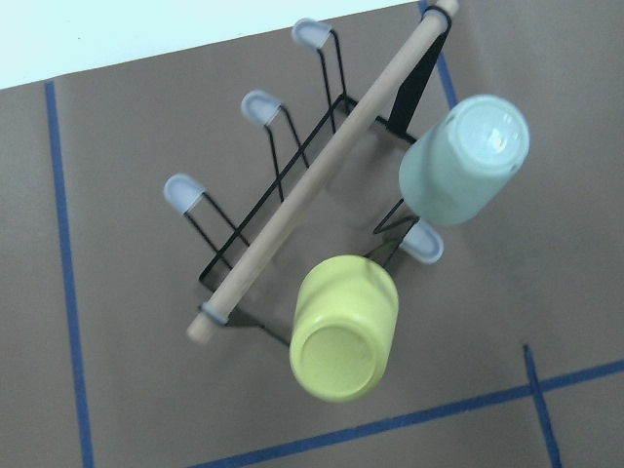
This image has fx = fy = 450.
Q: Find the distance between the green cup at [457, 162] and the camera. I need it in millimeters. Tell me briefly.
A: Seen from the camera, the green cup at [457, 162] lies at a depth of 262 mm.
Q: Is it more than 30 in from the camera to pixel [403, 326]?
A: no
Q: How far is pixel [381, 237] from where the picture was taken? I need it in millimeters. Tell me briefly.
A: Pixel [381, 237] sits 442 mm from the camera.
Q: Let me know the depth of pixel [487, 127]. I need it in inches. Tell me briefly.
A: Pixel [487, 127] sits 10.2 in from the camera.
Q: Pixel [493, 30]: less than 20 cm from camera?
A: no
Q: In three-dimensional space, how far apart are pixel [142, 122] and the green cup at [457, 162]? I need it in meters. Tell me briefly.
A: Going straight from pixel [142, 122] to the green cup at [457, 162] covers 0.341 m.
